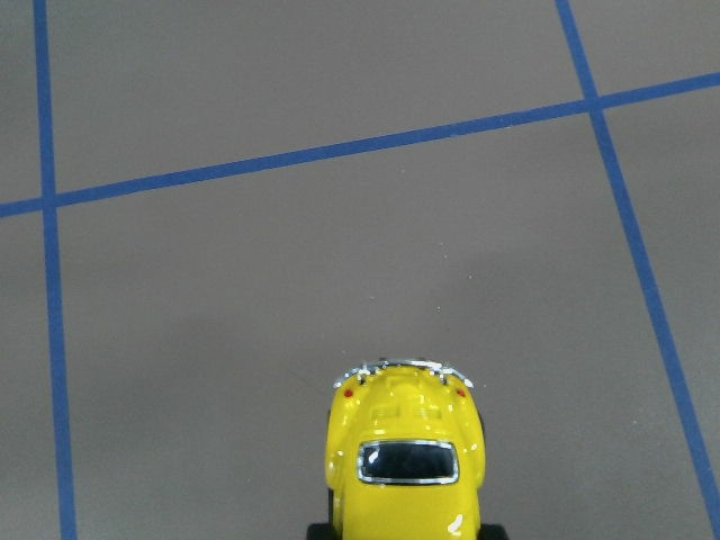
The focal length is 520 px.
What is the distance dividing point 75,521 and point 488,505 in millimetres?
269

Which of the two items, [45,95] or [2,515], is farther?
[45,95]

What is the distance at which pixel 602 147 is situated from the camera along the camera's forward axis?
0.370 m

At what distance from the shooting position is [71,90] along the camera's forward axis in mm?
403

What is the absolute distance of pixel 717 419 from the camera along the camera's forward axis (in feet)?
1.086

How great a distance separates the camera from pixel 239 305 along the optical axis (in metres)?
0.362

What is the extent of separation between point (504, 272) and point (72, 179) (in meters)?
0.323

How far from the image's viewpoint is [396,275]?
36.0 cm

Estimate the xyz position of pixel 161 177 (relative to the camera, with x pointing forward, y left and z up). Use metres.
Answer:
(0.384, 0.147, 0.067)

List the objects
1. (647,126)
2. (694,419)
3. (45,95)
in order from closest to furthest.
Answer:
(694,419), (647,126), (45,95)

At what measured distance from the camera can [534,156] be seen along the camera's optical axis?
1.217 feet

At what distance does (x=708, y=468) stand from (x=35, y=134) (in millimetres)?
526

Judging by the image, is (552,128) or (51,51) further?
(51,51)

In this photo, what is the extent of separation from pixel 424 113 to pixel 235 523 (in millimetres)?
312

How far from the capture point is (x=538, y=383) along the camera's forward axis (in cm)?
34.1

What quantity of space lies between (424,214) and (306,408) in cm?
15.7

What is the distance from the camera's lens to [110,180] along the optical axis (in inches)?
15.16

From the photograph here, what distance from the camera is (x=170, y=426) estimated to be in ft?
1.146

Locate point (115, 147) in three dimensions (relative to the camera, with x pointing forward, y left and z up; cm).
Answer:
(39.1, 18.5, 9.1)

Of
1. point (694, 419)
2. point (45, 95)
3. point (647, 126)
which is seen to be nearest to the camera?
point (694, 419)

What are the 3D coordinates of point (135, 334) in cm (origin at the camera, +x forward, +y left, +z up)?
(36.2, 15.7, -4.6)

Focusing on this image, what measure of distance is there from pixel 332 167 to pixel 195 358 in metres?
0.166

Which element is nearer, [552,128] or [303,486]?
[303,486]
